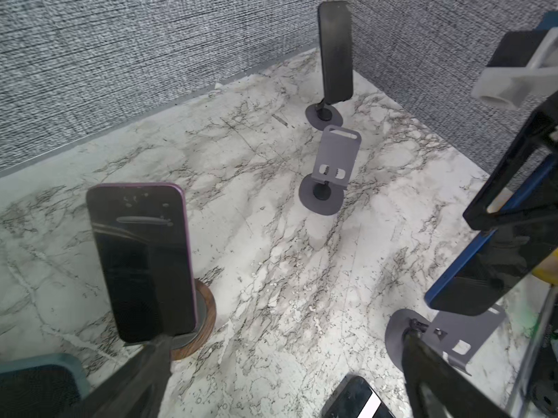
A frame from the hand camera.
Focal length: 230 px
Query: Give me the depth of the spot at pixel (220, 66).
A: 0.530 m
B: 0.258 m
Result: A
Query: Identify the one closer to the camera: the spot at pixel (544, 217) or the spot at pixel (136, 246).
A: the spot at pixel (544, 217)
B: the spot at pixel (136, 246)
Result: A
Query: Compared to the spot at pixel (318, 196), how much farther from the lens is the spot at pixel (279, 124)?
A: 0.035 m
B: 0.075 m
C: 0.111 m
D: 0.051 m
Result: B
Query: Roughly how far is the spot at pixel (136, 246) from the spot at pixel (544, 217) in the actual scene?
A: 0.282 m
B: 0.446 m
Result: A
